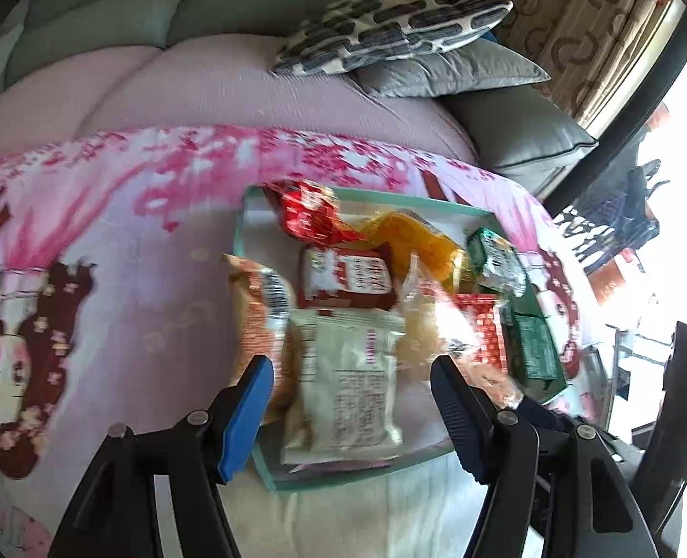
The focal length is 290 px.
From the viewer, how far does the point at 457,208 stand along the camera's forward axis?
31.4 centimetres

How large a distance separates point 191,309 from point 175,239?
69 mm

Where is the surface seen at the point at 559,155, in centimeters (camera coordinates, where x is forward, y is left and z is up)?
(44.6, -44.7, 26.1)

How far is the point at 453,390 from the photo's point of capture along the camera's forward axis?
0.295ft

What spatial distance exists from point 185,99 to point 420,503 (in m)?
0.551

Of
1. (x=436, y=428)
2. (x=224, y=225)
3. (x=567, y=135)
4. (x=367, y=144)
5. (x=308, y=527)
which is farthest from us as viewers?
(x=567, y=135)

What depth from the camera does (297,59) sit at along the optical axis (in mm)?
394

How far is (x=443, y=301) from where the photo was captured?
0.187 m

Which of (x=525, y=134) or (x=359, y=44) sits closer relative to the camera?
(x=359, y=44)

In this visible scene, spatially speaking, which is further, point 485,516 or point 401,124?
point 401,124

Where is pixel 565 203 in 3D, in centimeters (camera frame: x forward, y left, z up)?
(84.2, -83.6, 29.2)

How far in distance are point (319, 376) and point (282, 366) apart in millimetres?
20

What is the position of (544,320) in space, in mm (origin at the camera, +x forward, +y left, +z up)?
(260, -217, -44)

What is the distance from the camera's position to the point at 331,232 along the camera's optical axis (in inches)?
8.71

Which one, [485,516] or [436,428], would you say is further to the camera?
[436,428]

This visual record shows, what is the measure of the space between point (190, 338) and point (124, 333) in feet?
0.182

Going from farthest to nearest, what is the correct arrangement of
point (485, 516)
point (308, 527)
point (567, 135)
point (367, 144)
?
point (567, 135)
point (367, 144)
point (308, 527)
point (485, 516)

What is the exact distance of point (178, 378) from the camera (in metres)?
0.168

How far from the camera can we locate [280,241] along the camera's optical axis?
248 millimetres

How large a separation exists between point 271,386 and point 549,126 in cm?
66.1

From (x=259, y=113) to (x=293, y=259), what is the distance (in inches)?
9.98

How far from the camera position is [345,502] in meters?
0.155

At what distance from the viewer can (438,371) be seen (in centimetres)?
10.5
